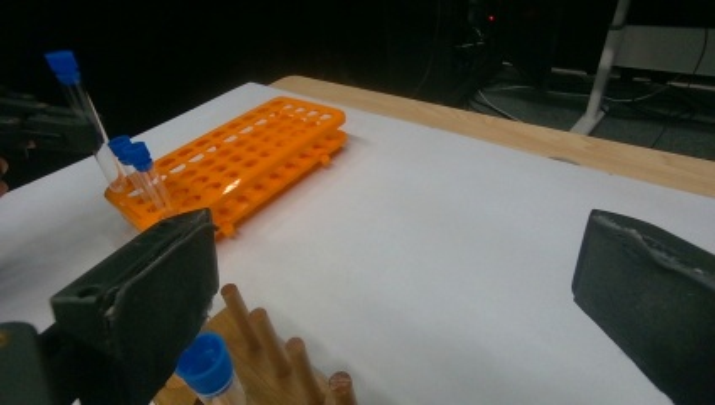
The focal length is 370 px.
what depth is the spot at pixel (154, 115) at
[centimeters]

104.6 cm

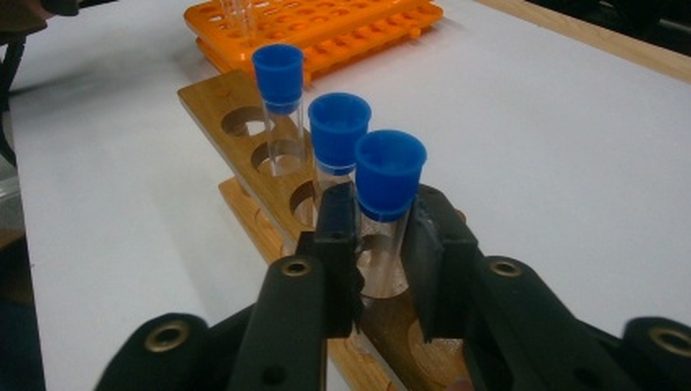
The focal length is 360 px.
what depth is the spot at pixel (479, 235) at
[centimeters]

21.4 cm

